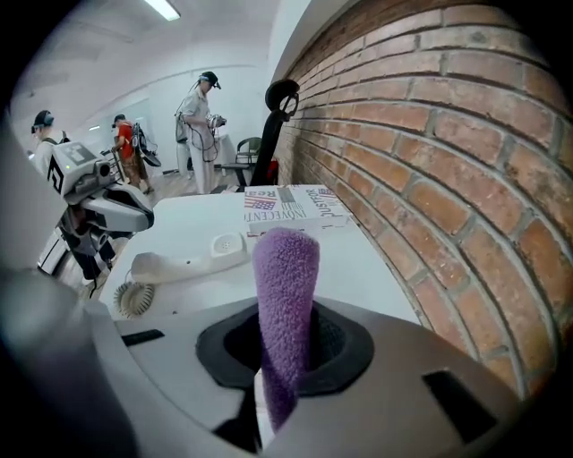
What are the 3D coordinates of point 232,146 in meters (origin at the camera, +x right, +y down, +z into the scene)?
(-1.164, -1.707, 2.458)

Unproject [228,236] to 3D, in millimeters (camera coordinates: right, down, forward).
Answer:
(-99, 15, 215)

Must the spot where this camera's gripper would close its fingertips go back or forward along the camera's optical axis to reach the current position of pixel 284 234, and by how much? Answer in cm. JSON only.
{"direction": "back", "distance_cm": 2.4}

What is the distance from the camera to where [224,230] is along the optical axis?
28.4 cm

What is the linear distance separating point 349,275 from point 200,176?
1.968 meters

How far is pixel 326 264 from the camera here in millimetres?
243

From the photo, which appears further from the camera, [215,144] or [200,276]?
[215,144]

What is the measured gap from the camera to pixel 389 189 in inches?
9.22

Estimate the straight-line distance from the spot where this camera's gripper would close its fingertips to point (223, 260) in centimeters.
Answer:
12.8

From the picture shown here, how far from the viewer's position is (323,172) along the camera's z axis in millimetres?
510

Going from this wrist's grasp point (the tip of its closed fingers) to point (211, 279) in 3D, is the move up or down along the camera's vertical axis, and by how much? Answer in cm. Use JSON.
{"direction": "down", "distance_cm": 3.2}

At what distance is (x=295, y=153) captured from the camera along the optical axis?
0.866m

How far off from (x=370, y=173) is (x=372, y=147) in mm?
63

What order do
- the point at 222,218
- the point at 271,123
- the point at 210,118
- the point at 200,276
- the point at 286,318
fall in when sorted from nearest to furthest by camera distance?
the point at 286,318 → the point at 200,276 → the point at 222,218 → the point at 271,123 → the point at 210,118

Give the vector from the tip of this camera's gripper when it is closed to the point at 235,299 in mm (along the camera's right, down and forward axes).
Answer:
(-70, 54, 73)

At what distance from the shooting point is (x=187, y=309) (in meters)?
0.152

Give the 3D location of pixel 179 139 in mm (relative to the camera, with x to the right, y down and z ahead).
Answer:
(-2226, -1822, 2024)

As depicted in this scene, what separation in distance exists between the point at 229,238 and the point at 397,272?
326mm

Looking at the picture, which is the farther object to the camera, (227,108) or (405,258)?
(227,108)

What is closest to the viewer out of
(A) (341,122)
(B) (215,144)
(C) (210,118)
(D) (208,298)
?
(D) (208,298)

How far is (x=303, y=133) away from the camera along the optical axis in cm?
68.3

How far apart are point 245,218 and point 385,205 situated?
0.296 m

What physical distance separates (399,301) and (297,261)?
0.833 ft

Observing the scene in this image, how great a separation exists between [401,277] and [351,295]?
12.1cm

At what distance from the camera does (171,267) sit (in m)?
0.176

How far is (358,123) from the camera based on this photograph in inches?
11.19
